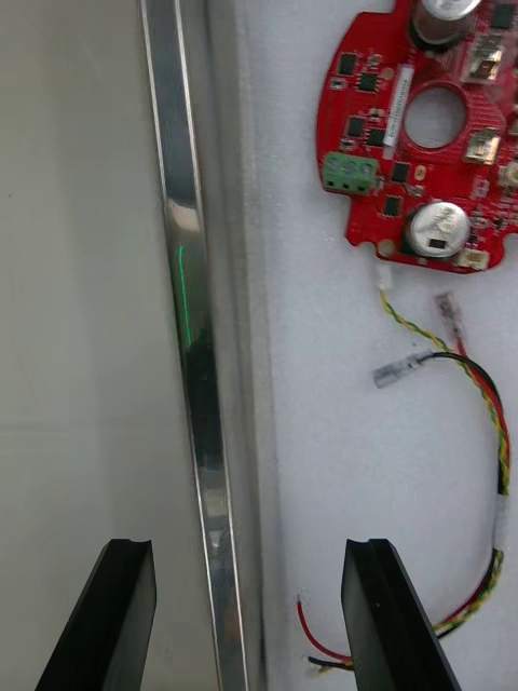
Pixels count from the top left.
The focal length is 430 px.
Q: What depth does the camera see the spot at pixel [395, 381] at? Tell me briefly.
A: 16.0 centimeters, roughly.
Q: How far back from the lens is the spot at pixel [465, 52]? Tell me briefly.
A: Roughly 12.6 centimeters.
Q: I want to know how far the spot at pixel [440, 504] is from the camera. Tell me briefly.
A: 17.0 centimeters from the camera.
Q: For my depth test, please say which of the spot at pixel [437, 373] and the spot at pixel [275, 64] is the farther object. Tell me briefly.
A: The spot at pixel [437, 373], by depth.
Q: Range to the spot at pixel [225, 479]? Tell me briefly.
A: Roughly 14.1 centimeters from the viewpoint.
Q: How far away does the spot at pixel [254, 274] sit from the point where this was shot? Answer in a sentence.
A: The depth is 15.4 centimeters.
